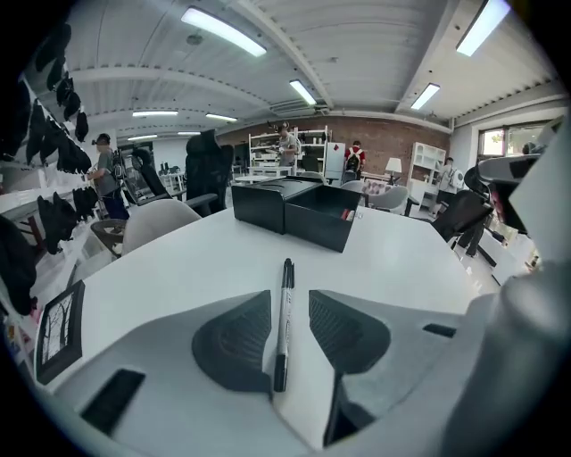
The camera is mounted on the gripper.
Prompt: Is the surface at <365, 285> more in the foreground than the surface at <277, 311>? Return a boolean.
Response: False

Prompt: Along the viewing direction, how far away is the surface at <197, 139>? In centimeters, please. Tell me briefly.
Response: Roughly 75.7 cm from the viewpoint.

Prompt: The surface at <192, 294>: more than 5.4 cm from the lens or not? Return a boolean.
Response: True

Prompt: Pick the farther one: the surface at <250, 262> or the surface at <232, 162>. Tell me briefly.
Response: Looks like the surface at <232, 162>.

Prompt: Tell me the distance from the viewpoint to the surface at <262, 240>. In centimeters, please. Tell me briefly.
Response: Roughly 23.5 cm.

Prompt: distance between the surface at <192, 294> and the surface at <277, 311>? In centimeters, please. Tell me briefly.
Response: Close to 10.2 cm.

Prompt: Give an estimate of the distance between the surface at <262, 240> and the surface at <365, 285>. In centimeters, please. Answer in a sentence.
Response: The distance is about 17.4 cm.

